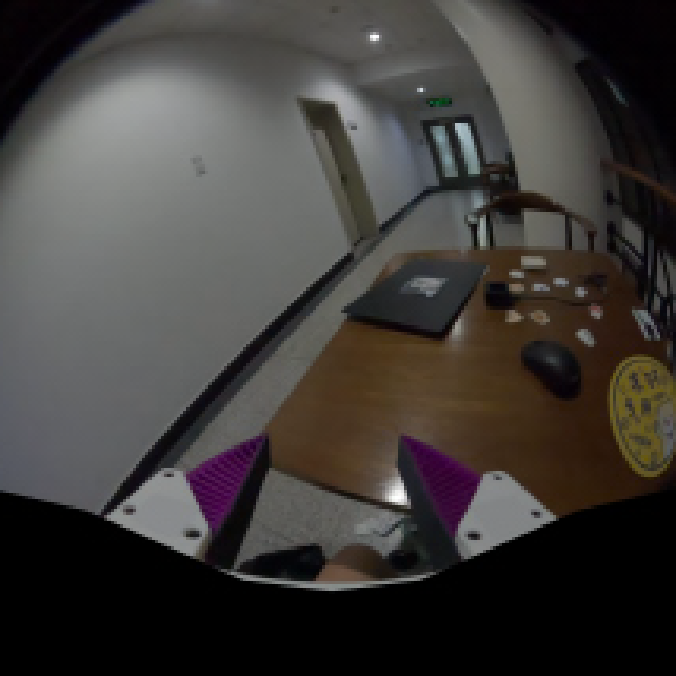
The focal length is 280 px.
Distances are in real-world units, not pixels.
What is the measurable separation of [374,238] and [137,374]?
3.475 metres

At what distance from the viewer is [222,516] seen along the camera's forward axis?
7.0 cm

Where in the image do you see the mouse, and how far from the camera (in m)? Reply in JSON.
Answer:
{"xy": [551, 364], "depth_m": 0.273}

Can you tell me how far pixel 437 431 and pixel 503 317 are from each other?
26.0cm

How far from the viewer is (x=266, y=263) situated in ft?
7.055

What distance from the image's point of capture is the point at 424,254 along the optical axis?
0.769 metres

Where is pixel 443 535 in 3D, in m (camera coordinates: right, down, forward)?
(0.034, 0.063, 0.066)

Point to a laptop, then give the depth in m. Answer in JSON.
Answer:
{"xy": [415, 298], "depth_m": 0.546}

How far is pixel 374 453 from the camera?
307mm

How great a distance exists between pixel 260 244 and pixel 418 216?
3406 mm

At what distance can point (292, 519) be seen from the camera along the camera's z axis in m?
0.994

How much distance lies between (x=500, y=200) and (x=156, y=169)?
1995 mm

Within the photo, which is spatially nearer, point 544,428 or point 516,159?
point 544,428

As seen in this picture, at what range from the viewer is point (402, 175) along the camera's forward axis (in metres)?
4.641

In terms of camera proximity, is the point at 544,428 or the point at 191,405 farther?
the point at 191,405

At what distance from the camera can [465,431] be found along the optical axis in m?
0.288

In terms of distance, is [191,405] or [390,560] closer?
[390,560]

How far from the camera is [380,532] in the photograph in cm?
85.6

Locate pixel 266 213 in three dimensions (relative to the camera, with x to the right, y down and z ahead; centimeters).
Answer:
(-57.8, -102.6, 205.7)
